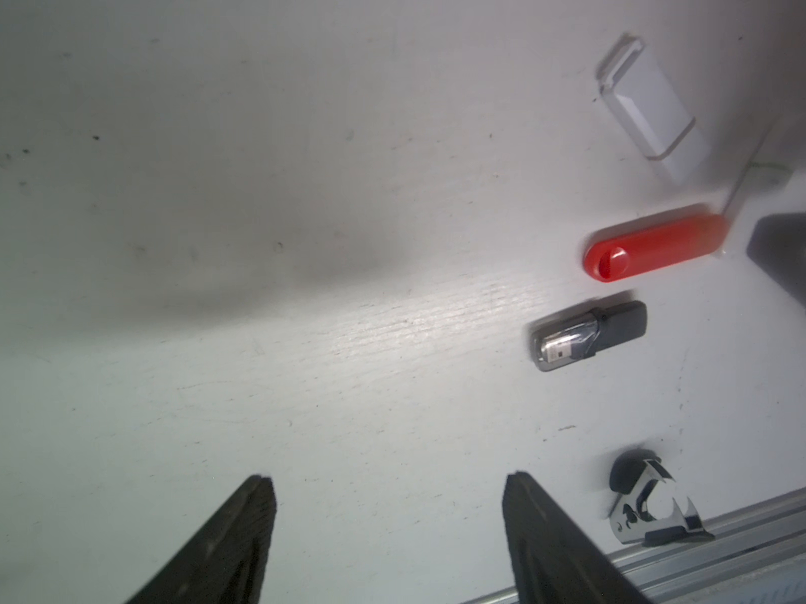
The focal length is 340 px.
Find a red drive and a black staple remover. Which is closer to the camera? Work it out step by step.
Red drive: at (656, 243), depth ≈ 14.4 cm
Black staple remover: at (652, 502), depth ≈ 18.9 cm
Depths: 14.4 < 18.9
Closer to the camera: red drive
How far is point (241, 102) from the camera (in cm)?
11.0
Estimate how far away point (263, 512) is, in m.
0.088
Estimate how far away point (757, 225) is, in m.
0.157
